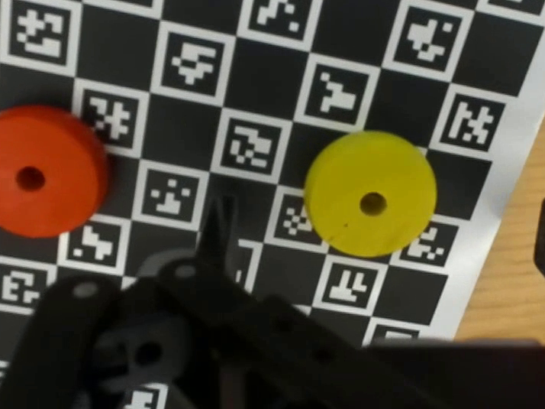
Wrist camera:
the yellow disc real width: 0.036 meters
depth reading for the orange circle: 0.155 meters
